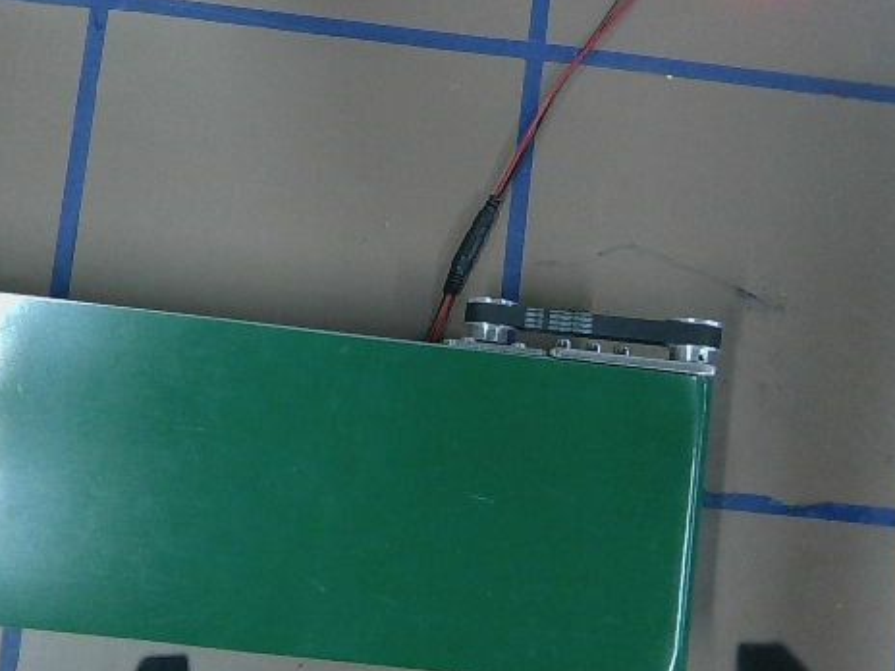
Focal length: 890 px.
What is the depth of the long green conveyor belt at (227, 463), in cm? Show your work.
Actual size ≈ 14.8 cm
Endpoints: (208, 645), (243, 325)
Apparent size = √((243 - 208)² + (645 - 325)²) = 322 px
Depth = focal length × actual size / apparent size = 890 × 14.8 / 322 = 40.9 cm
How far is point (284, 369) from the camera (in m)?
0.418
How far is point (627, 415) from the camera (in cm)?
42.3
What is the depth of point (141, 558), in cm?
41.0
